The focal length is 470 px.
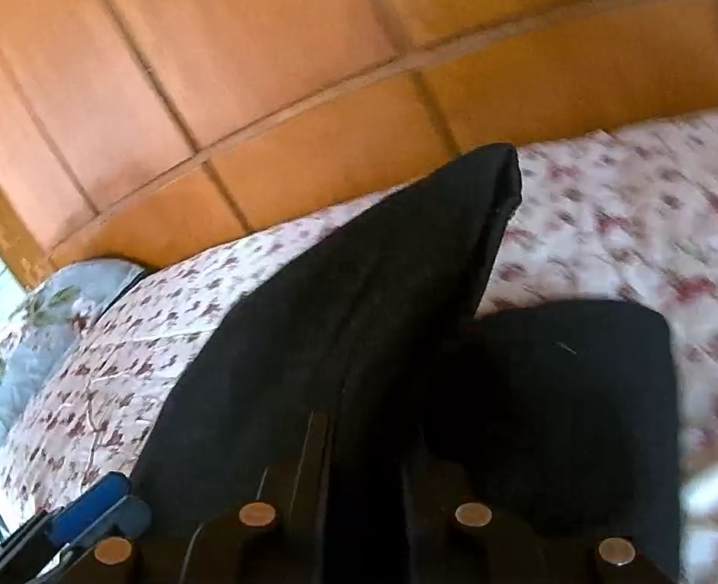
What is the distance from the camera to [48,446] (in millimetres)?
497

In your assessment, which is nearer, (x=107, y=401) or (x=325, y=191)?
(x=107, y=401)

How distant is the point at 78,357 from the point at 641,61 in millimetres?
944

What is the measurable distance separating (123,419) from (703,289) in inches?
21.71

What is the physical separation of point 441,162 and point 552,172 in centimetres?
19.1

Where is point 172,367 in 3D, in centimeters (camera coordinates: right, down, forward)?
(-21.9, 8.8, 51.6)

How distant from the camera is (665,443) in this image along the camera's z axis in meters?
0.170

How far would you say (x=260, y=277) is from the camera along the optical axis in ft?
1.924

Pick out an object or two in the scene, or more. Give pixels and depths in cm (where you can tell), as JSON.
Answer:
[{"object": "pale blue floral pillow", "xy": [6, 347], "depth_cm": 74.3}, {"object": "pants", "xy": [365, 286]}]

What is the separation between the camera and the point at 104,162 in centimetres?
81.5

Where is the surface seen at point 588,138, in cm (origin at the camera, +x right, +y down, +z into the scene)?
(25.6, -17.1, 45.8)

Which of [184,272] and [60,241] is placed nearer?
[184,272]

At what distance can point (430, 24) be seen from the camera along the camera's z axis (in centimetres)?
47.8

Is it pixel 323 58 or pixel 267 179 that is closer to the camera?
pixel 323 58

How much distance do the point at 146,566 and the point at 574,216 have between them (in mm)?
377

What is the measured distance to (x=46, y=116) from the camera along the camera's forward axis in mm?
782

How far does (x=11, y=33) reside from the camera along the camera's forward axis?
0.656 m

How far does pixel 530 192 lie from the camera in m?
0.417
